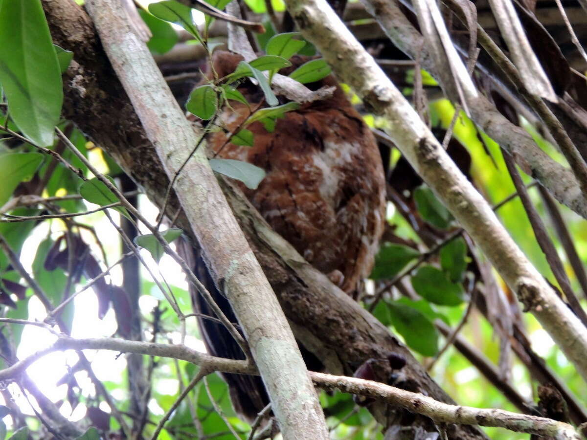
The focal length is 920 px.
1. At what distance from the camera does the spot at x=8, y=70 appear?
41.0 centimetres
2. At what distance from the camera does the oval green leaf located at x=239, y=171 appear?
46.8 centimetres
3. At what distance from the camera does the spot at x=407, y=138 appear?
38.1 centimetres
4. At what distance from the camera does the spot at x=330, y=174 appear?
60.4 centimetres
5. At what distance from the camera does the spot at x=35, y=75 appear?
41.3 centimetres
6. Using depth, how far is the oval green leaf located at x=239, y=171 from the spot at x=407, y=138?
11.5 centimetres
